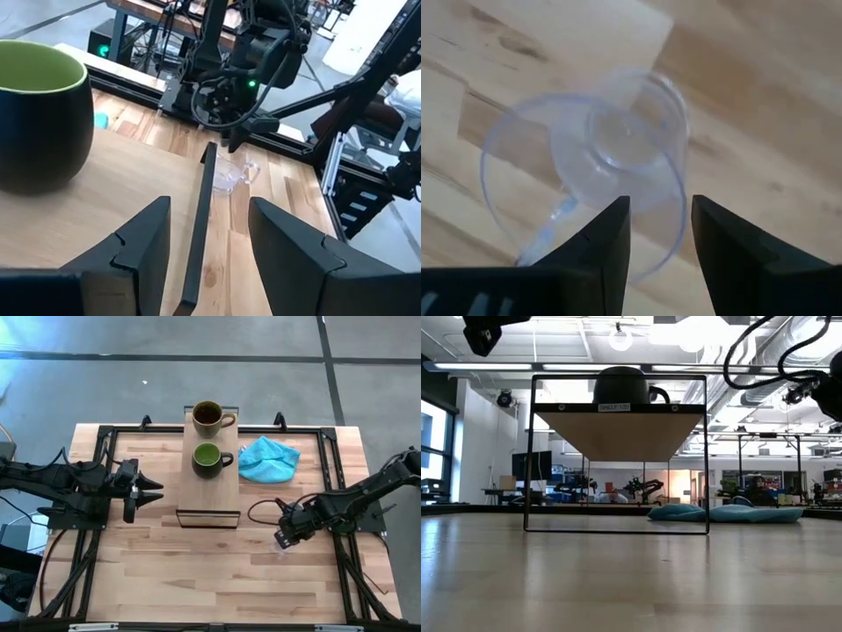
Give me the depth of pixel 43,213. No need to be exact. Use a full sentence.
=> The depth of pixel 43,213 is 239 mm.
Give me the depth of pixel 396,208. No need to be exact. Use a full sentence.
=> The depth of pixel 396,208 is 2624 mm.
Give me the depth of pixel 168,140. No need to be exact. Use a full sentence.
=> The depth of pixel 168,140 is 655 mm.
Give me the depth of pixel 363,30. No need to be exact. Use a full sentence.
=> The depth of pixel 363,30 is 4596 mm.
